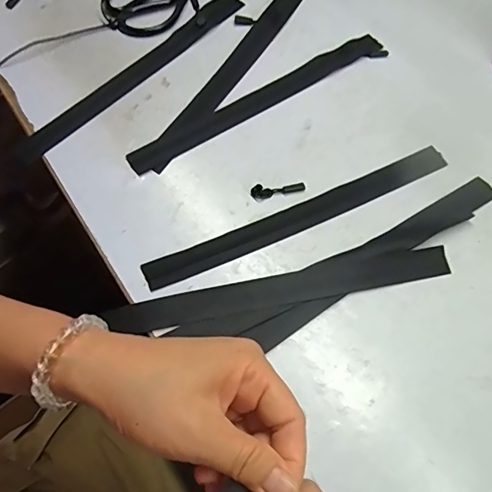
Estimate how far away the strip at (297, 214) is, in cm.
46.4
